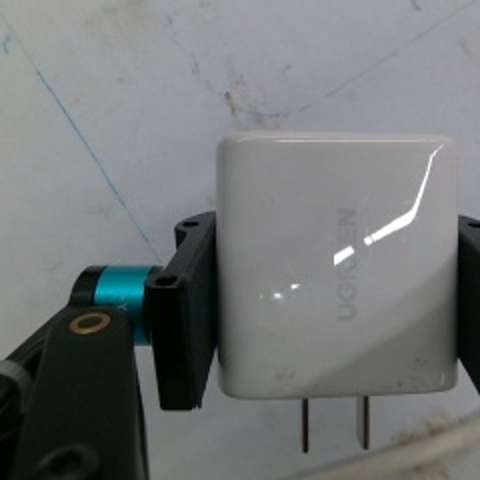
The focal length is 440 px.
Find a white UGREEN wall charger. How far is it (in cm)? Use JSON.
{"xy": [339, 215], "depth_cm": 8.7}
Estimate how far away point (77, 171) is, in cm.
16.9
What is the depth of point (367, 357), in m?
0.088
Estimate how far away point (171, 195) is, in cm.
16.8
